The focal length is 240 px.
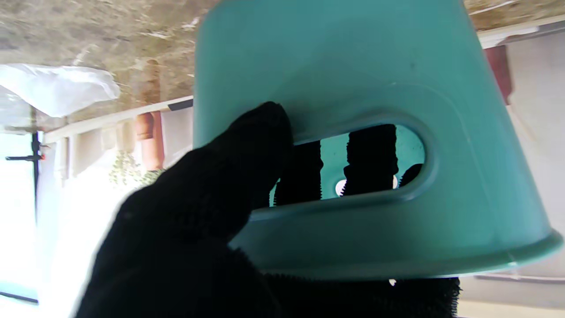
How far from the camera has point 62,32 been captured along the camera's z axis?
270 mm

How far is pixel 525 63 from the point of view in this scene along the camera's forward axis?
0.365 metres

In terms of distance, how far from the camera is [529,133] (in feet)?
1.203

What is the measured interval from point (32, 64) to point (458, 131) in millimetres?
506

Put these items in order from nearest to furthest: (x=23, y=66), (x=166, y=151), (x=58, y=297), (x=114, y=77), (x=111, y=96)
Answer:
(x=23, y=66), (x=114, y=77), (x=111, y=96), (x=166, y=151), (x=58, y=297)

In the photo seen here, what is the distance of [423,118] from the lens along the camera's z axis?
0.282 ft

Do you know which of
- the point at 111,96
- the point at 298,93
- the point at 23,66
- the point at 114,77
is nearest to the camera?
the point at 298,93

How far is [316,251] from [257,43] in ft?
0.347

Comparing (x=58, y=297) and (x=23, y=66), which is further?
(x=58, y=297)

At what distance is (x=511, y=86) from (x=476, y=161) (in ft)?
1.408

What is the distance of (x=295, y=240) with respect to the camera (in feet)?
0.304

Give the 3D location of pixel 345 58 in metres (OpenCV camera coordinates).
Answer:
(0.025, -0.044, 0.102)

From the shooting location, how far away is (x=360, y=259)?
0.083 meters

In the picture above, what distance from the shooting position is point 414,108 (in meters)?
0.088

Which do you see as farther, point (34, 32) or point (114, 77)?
point (114, 77)

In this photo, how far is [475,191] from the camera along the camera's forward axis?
0.079 meters

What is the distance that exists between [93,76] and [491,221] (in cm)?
51.5

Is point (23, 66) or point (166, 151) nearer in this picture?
point (23, 66)

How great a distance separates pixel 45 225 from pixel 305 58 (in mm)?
1258

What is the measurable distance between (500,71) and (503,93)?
0.116ft

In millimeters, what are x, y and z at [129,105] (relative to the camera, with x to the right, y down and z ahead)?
(-384, -140, 586)

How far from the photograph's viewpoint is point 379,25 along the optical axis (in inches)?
3.87

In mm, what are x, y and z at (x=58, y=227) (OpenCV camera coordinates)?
(-835, 235, 871)
